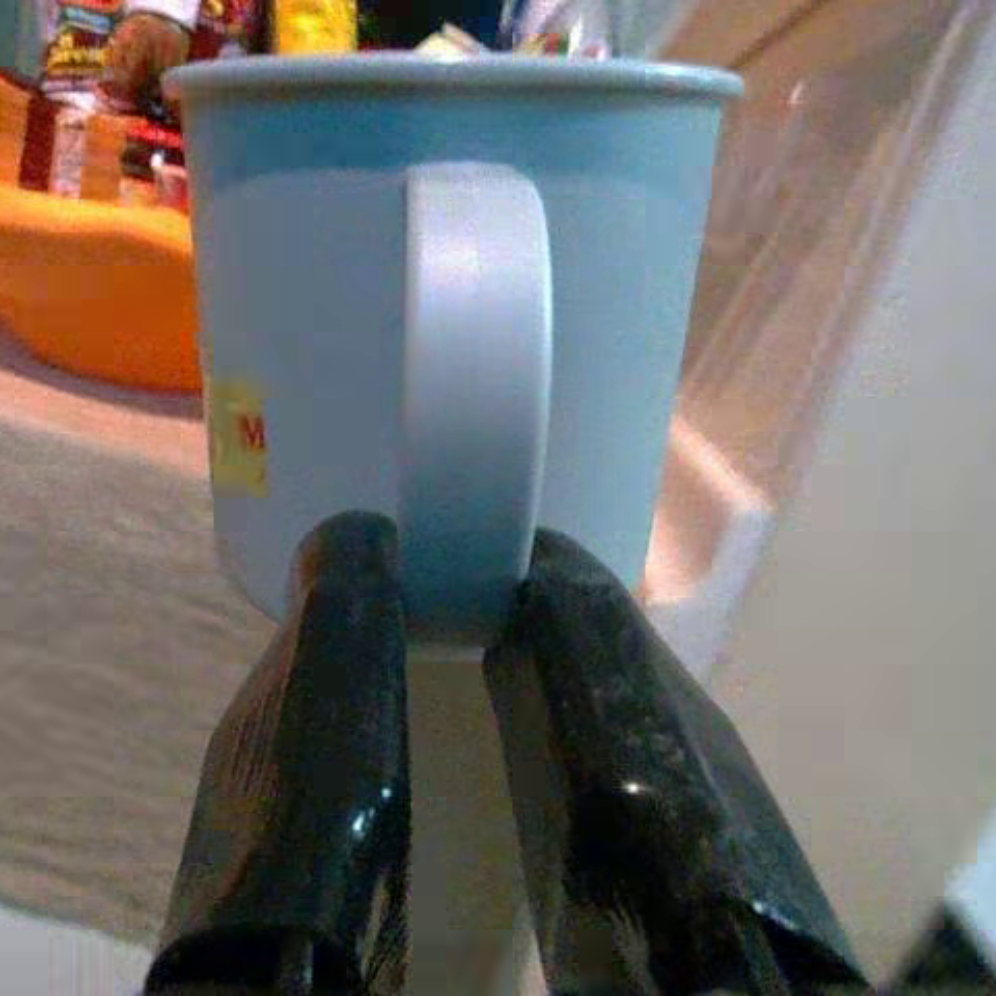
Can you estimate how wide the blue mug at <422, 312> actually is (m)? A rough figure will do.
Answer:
0.07m
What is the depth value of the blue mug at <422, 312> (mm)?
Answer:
82mm
